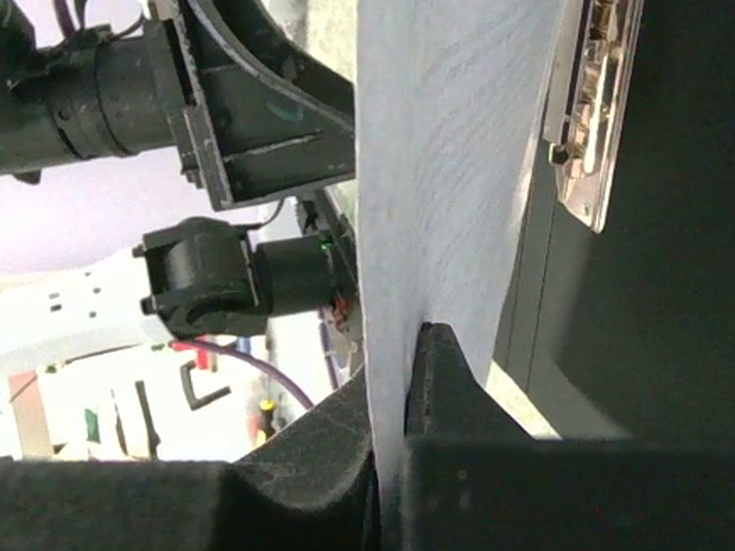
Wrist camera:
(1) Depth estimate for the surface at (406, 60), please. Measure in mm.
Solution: 94 mm
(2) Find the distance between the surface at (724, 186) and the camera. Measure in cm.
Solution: 21.6 cm
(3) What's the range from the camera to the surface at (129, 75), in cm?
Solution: 35.7 cm
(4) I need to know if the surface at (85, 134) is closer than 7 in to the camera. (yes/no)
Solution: No
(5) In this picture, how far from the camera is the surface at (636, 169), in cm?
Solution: 25.4 cm
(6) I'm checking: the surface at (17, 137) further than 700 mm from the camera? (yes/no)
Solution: No
